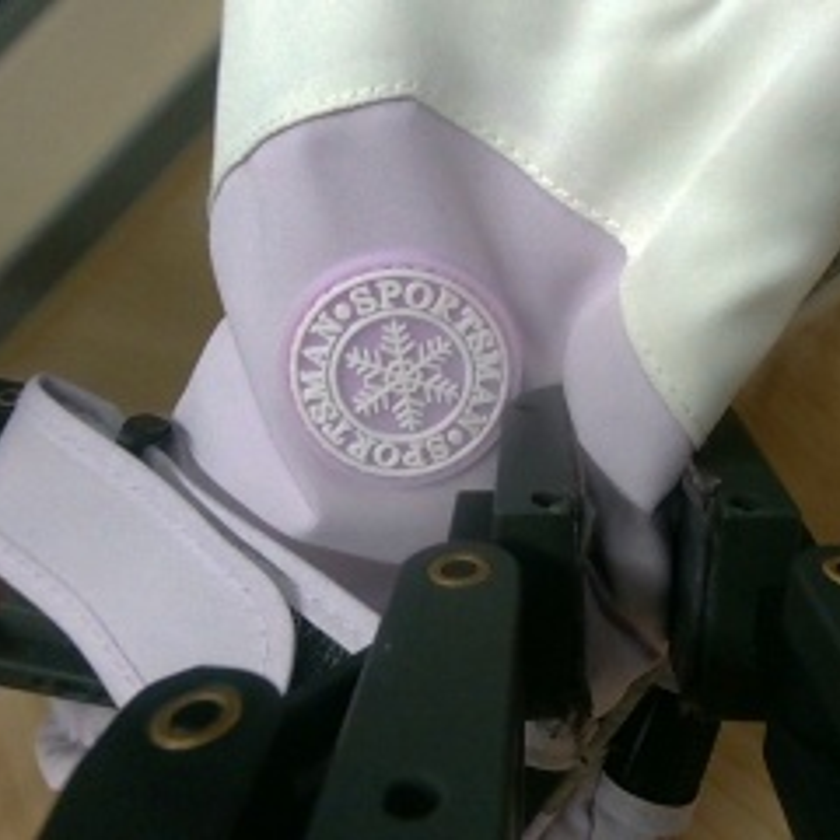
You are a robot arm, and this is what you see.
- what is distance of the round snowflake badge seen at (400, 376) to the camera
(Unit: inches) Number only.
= 3.7
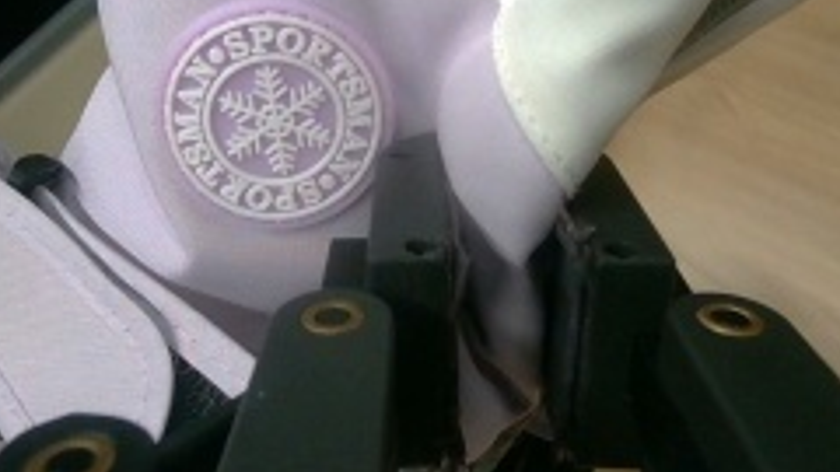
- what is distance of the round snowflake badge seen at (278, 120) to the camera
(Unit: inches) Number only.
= 3.6
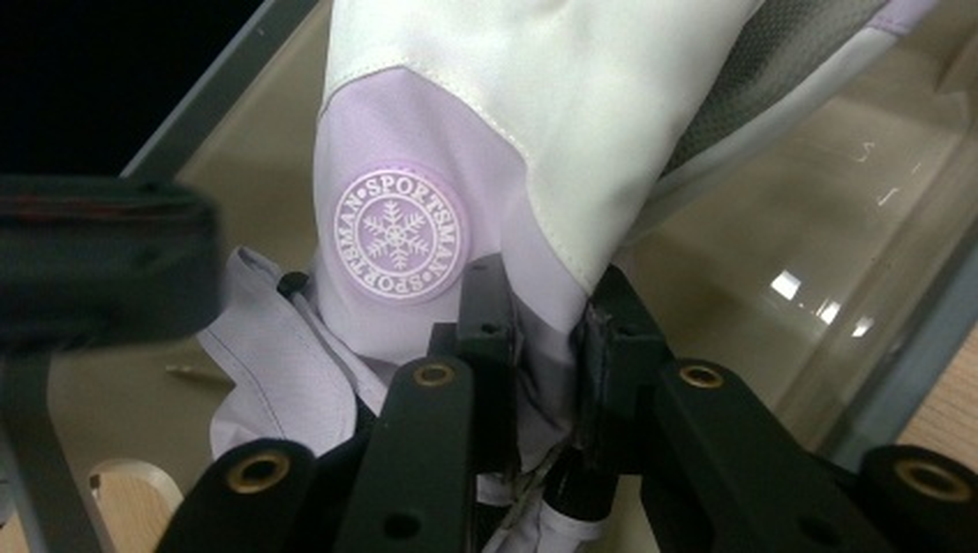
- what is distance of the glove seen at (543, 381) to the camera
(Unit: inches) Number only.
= 3.4
